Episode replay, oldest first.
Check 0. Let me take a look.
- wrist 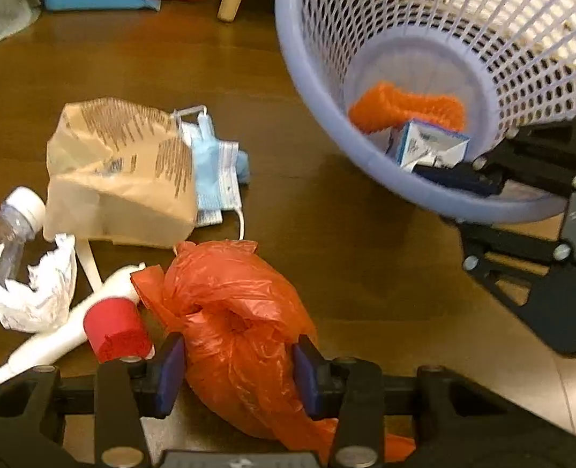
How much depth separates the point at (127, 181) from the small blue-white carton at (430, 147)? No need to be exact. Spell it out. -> four centimetres
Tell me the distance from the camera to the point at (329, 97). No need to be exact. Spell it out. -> twenty-one centimetres
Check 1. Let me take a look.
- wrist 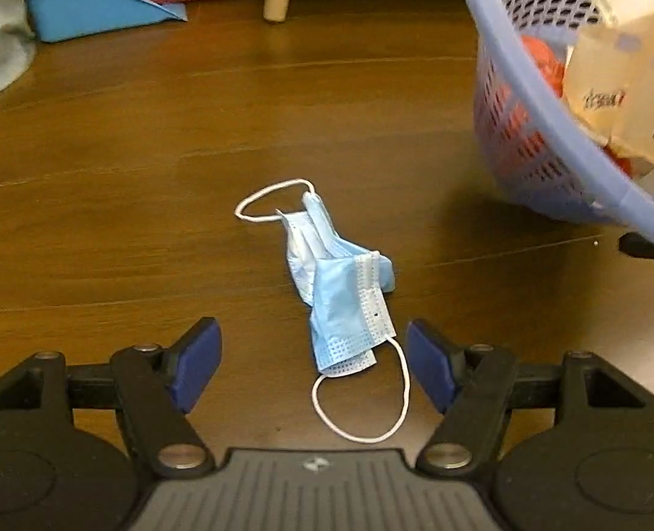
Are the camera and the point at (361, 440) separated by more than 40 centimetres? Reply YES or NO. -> NO
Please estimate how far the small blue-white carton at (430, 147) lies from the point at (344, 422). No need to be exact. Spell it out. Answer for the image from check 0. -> twenty-three centimetres
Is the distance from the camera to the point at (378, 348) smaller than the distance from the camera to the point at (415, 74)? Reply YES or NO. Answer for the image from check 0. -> YES
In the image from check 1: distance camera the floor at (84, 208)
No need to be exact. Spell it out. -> thirty-one centimetres
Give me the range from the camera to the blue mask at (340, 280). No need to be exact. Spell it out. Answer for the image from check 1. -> twenty-five centimetres
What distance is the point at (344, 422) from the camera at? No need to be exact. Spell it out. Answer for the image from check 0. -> seven centimetres
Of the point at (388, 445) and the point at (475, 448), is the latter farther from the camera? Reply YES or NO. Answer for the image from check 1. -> NO
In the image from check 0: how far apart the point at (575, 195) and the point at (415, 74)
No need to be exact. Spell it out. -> twenty-four centimetres
